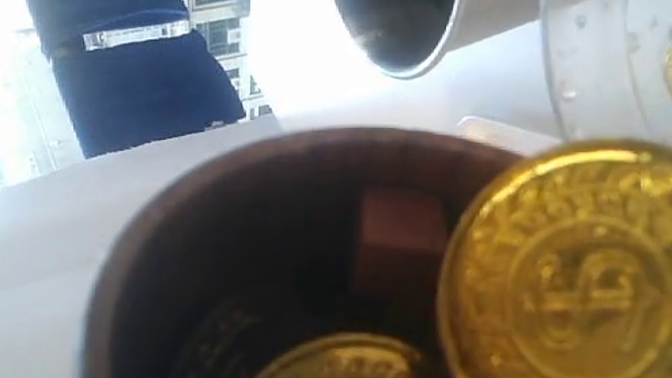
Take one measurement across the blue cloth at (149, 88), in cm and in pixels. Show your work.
Physical size ≈ 30.3 cm
Edges: (68, 108), (224, 71)
Size in pixels = √((224 - 68)² + (108 - 71)²) = 160 px
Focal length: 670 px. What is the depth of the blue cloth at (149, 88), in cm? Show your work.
Depth = focal length · physical size / size in pixels = 670 · 30.3 / 160 = 126.9 cm
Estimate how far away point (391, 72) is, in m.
0.208
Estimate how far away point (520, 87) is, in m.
0.354
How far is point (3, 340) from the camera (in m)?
0.557
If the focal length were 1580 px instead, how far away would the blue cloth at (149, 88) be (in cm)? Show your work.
Depth = focal length · physical size / size in pixels = 1580 · 30.3 / 160 = 299.2 cm
